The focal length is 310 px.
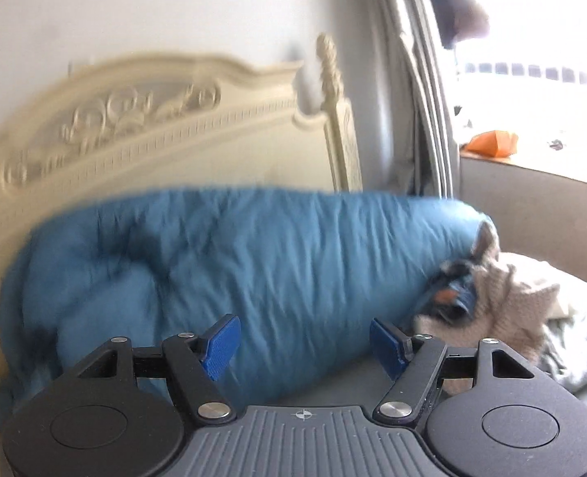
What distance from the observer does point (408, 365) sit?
7.8 cm

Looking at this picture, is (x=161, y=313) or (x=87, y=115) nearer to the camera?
(x=161, y=313)

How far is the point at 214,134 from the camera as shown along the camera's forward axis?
935 mm

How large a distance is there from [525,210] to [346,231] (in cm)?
115.2

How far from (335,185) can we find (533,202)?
102.3 cm

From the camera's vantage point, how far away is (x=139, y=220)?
699 mm

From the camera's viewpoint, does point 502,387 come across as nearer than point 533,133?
Yes

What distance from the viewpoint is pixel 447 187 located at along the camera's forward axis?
1.387 meters

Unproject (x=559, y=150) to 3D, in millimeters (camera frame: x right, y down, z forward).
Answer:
(1635, -570, 1292)

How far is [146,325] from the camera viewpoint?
1.768 feet

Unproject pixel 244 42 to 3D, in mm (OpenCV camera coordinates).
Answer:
(-181, -710, 931)

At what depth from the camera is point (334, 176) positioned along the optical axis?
1.260 metres

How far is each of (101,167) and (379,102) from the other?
48.95 inches

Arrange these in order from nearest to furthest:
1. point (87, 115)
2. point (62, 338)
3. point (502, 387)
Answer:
point (502, 387)
point (62, 338)
point (87, 115)

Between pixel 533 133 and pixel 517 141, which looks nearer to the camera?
pixel 517 141

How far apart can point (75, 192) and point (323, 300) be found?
754 mm

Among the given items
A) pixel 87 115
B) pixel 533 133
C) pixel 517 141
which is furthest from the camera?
pixel 533 133

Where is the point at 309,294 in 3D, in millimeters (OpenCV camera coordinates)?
(32, 114, 618)

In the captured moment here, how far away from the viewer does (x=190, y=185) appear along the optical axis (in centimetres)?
92.9

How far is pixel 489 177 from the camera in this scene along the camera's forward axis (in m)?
1.349

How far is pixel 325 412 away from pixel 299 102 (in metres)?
1.207

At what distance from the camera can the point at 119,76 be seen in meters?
0.703

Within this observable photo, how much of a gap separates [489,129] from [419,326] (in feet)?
4.840
